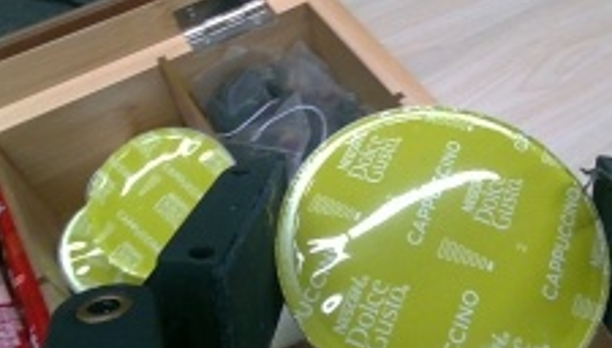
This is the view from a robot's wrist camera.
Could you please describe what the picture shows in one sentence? A yellow-green coffee capsule appears in the foreground beside a black gripper part, with a compartmented wooden box holding further items behind it on a light wood-grain surface.
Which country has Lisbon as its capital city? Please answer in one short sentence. Lisbon is the capital of Portugal.
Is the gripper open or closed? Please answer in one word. Closed
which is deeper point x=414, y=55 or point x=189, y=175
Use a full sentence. Comparing point x=189, y=175 and point x=414, y=55, the more distant object is point x=414, y=55.
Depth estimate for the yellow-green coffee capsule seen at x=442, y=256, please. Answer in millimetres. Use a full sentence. The yellow-green coffee capsule seen at x=442, y=256 sits 78 mm from the camera.
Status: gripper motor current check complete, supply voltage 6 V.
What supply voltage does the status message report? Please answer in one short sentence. The reported supply voltage is 6 V.
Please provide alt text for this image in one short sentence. Yellow-green Nescafé Dolce Gusto cappuccino capsules are seen at a wooden box.
